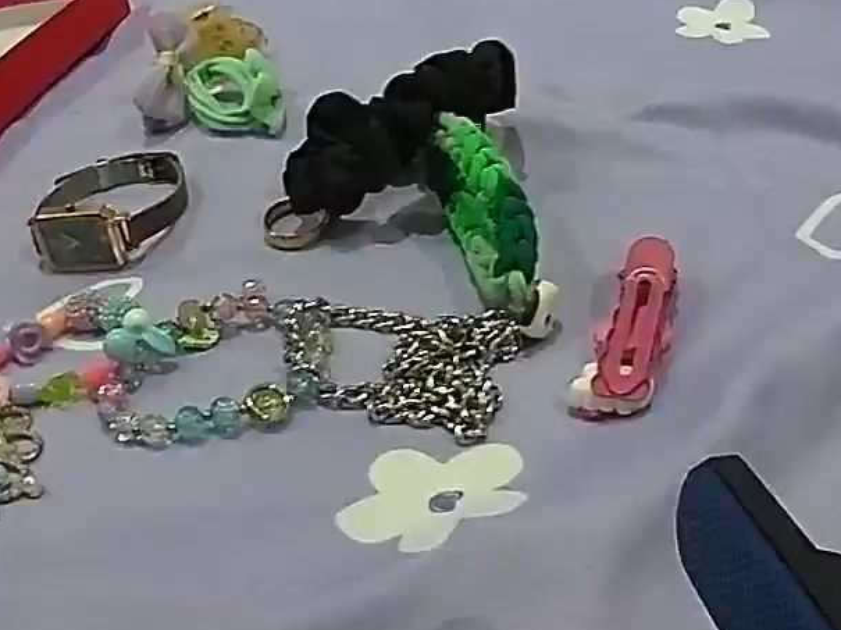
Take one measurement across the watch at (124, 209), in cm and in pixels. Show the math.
True size ≈ 5.9 cm
Edge pixels: (31, 233), (187, 194)
Size in pixels = √((187 − 31)² + (233 − 194)²) = 161 px
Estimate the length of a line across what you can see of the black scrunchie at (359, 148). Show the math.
True size ≈ 8.7 cm
Edge pixels: (284, 184), (508, 49)
Size in pixels = √((508 − 284)² + (184 − 49)²) = 262 px
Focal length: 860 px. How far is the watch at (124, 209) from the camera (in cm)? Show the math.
Distance from the camera = focal length × true size / size in pixels = 860 × 5.9 / 161 = 31.5 cm
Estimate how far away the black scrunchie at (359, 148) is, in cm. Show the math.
Distance from the camera = focal length × true size / size in pixels = 860 × 8.7 / 262 = 28.6 cm
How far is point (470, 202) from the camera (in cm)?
26.5
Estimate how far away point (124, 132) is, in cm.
37.0
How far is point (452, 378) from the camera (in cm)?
22.2
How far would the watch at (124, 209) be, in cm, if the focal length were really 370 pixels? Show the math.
Distance from the camera = focal length × true size / size in pixels = 370 × 5.9 / 161 = 13.6 cm
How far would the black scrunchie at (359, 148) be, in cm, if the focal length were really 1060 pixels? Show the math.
Distance from the camera = focal length × true size / size in pixels = 1060 × 8.7 / 262 = 35.2 cm
